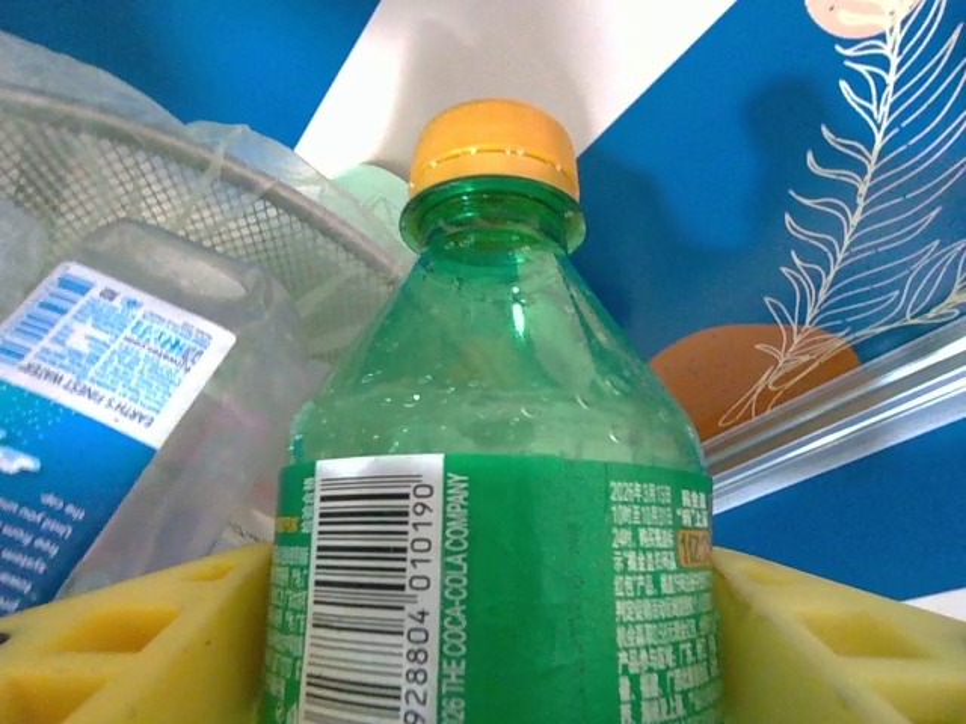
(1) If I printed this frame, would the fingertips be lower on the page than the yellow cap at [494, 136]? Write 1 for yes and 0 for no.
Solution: 1
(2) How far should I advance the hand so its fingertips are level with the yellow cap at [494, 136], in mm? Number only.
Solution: 33
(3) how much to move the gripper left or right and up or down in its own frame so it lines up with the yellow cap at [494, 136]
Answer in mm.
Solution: right 1, then up 62
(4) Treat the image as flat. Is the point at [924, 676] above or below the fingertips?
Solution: below
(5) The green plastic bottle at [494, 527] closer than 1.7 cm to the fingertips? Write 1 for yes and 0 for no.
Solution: 0
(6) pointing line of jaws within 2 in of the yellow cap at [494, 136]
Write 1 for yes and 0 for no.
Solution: 0
